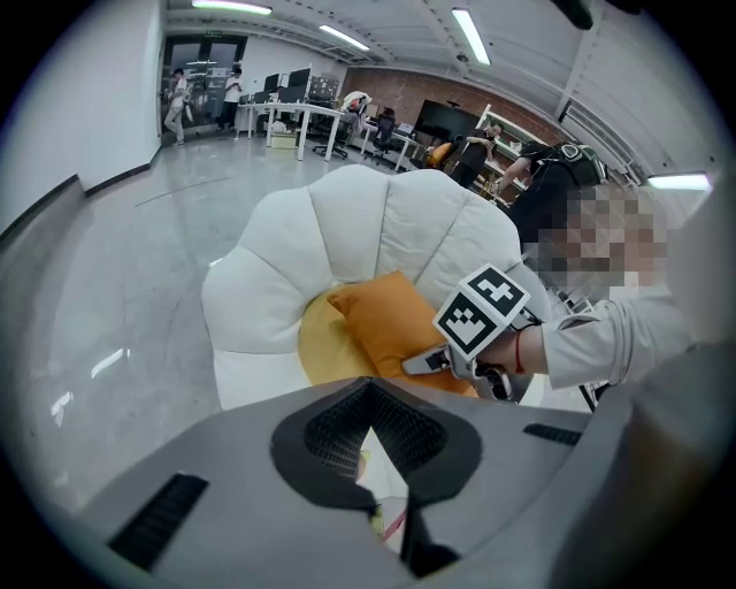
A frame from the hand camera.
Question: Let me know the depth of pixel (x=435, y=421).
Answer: 5.8 centimeters.

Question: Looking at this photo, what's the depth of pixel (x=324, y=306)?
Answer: 41.8 centimeters.

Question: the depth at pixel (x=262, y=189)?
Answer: 122.4 centimeters.

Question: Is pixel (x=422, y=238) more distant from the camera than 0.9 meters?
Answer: Nope.

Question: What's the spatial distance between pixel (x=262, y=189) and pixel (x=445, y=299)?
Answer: 162.9 centimeters.

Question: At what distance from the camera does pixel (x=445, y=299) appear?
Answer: 47.5 centimeters.

